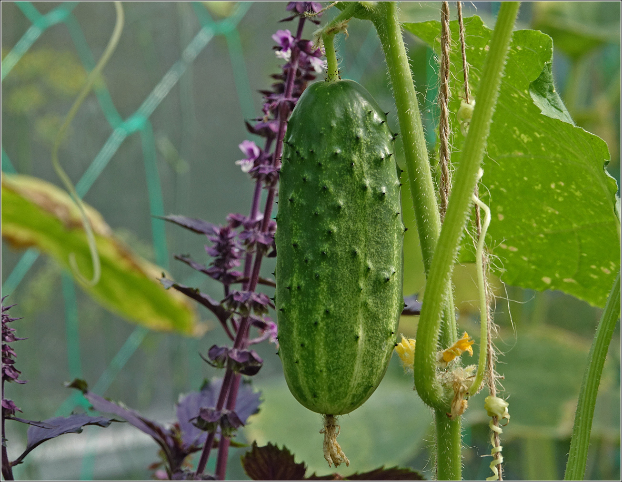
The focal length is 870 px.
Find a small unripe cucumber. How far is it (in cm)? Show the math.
Position in the image: (337, 249)
Opposite edges: (335, 413), (342, 80)
Apparent span = sqrt((342 - 335)**2 + (413 - 80)**2) = 333 px
Real span ~ 10.8 cm
Distance from the camera = focal length * real span / apparent span = 870 * 10.8 / 333 = 28.2 cm
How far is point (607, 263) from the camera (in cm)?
39.7
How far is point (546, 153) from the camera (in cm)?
36.1
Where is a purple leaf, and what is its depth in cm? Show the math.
Position in the image: (60, 429)
Opposite edges: (11, 463), (113, 418)
Apparent span = sqrt((113 - 11)**2 + (463 - 418)**2) = 111 px
Real span ~ 3.9 cm
Distance from the camera = focal length * real span / apparent span = 870 * 3.9 / 111 = 30.6 cm
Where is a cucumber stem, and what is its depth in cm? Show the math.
Position in the image: (330, 57)
Opposite edges: (327, 34), (333, 81)
Apparent span = sqrt((333 - 327)**2 + (81 - 34)**2) = 47 px
Real span ~ 1.6 cm
Distance from the camera = focal length * real span / apparent span = 870 * 1.6 / 47 = 29.6 cm
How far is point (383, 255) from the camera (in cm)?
28.0
